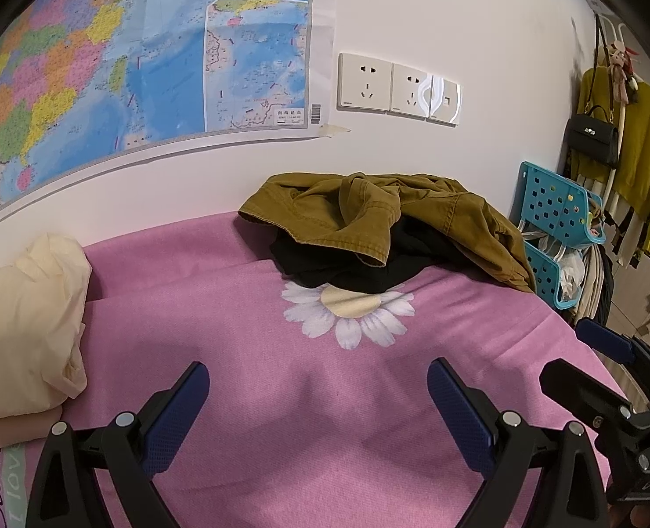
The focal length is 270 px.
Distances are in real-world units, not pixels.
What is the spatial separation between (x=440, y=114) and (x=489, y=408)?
0.45 metres

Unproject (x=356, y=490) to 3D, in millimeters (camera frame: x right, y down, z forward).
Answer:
(23, 146, 128)

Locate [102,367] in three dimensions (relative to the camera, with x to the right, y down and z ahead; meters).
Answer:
(-0.213, 0.095, 0.177)

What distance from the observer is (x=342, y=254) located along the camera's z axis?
30.0 cm

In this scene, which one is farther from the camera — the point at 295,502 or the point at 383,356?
the point at 383,356

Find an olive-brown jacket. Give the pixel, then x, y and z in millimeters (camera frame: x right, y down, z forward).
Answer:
[386, 213], at (59, -49, 249)

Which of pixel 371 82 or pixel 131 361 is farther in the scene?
pixel 371 82

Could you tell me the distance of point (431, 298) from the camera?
285 mm

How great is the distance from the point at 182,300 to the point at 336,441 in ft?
0.70

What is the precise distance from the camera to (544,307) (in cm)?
27.9

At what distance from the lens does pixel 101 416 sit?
0.14 meters

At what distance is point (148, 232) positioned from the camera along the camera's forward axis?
0.974 ft

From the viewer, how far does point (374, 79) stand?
30.2 centimetres

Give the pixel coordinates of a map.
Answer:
(118, 72)

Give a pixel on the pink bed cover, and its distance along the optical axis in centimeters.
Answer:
(272, 402), 18.2 centimeters

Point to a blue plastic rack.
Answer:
(553, 230)

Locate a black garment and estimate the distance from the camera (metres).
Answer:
(342,265), 0.298 metres

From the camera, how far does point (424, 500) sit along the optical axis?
0.388 ft

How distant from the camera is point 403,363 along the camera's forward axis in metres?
0.21

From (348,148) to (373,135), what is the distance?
4.4 centimetres

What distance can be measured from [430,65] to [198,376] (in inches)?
18.49
